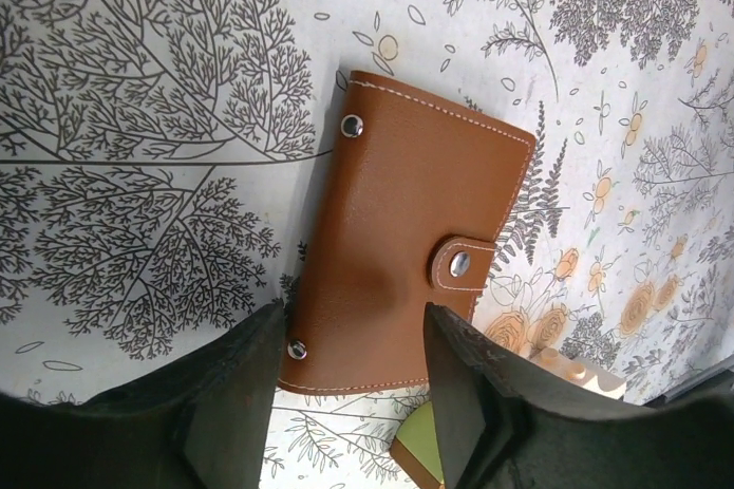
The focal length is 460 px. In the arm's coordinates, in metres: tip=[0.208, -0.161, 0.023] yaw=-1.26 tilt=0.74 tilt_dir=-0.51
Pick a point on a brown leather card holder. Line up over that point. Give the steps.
Brown leather card holder: at (429, 158)
Where the gripper would land: (351, 312)
Offset right in the image ≈ 0.028 m
Offset up in the image ≈ 0.049 m
Image right, in the arm's axes = (cos(yaw), sin(yaw)) = (cos(-1.26), sin(-1.26)) = (0.306, -0.952)
Image up, in the arm's axes = (-sin(yaw), cos(yaw)) = (0.952, 0.306)
Move = offset right × image right + offset up × image up = 0.028 × (0.306, -0.952) + 0.049 × (0.952, 0.306) = (0.055, -0.012) m
New position = tip + move = (0.208, -0.161) + (0.055, -0.012) = (0.263, -0.173) m
Length of the move = √(0.055² + (-0.012)²) = 0.056 m
Lined up before moving (within 0.02 m)? 0.056 ≥ 0.02, so no
